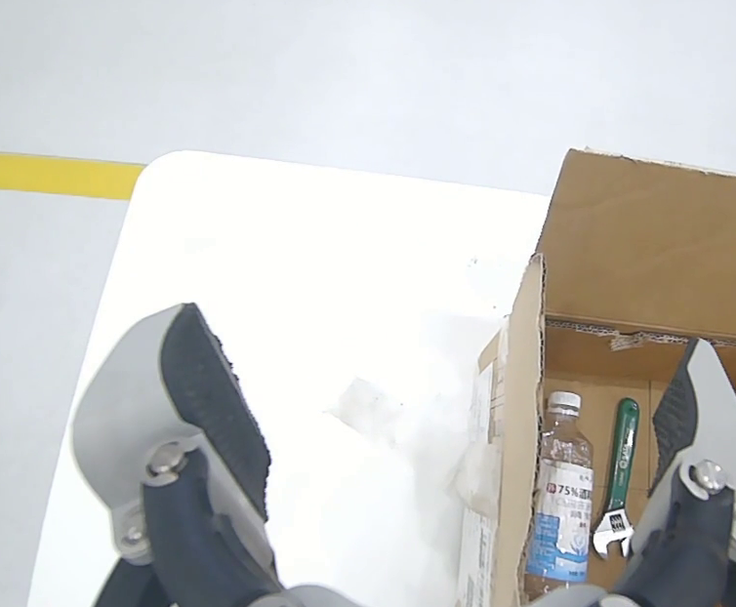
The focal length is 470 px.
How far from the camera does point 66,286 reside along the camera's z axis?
1171mm

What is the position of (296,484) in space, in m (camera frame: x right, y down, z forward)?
(-0.066, 0.167, 0.439)

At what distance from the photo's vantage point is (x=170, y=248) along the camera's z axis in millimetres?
517

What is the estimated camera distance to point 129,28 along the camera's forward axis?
1.378 metres

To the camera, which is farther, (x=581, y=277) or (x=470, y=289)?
(x=470, y=289)

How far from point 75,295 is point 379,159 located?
0.783m

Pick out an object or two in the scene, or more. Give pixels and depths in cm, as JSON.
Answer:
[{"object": "blue-and-white label", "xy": [561, 509], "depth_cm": 36.1}, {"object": "white round-cornered table", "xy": [280, 271], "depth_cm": 50.4}]

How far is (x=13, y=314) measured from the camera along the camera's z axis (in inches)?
45.53

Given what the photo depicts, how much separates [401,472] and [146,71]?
4.378 ft

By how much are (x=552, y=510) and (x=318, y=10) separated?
57.62 inches

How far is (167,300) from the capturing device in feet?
1.642

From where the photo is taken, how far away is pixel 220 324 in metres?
0.490

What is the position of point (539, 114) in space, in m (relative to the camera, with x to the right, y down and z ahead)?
(0.476, -0.532, 1.259)

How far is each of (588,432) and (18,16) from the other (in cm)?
179.4

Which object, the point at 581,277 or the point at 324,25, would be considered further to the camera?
the point at 324,25

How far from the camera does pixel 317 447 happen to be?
44.8 cm

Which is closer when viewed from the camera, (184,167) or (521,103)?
(184,167)

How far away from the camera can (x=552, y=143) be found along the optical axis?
1231mm
